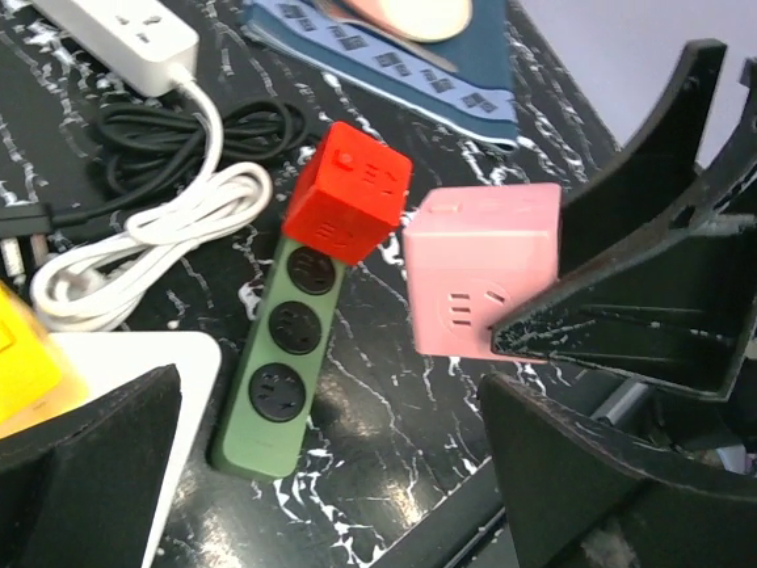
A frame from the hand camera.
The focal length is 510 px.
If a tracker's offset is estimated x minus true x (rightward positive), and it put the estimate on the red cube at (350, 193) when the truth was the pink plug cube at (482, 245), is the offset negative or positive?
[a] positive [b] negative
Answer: [b]
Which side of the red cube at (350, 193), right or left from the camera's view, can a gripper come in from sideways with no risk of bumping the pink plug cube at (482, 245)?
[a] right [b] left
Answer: [b]
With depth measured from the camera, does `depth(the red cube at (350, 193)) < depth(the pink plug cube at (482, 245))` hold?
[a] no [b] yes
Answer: [a]
